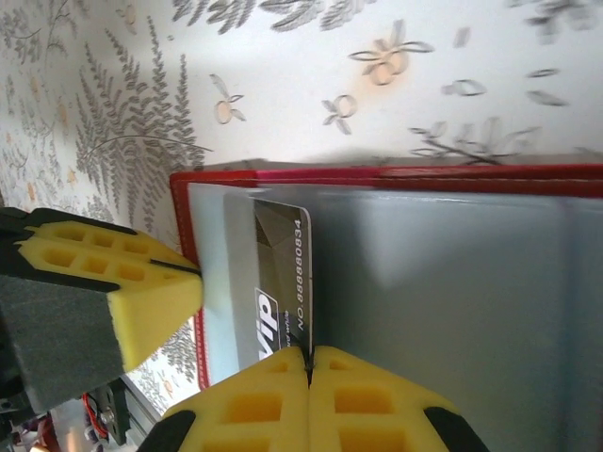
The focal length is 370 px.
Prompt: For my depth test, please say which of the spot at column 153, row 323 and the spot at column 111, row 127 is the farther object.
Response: the spot at column 111, row 127

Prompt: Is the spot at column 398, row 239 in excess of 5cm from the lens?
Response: yes

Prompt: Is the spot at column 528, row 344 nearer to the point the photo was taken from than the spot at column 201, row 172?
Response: yes

